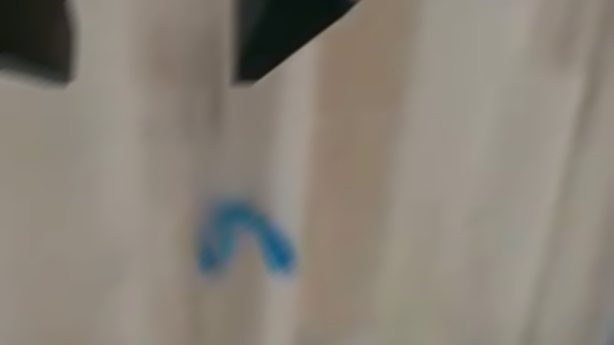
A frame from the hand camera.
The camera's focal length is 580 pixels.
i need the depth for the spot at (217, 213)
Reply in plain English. I'd say 0.294 m.
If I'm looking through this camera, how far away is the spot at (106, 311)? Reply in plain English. Approximately 0.305 m.
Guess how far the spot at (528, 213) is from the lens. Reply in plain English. 0.324 m from the camera.
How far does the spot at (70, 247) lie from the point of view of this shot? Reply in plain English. 0.287 m from the camera.
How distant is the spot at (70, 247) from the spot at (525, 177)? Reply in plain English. Somewhere around 0.235 m.
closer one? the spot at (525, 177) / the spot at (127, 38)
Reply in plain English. Pretty sure it's the spot at (127, 38).
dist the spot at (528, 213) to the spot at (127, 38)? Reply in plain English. I'd say 0.222 m.
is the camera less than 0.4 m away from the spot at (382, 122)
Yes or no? Yes
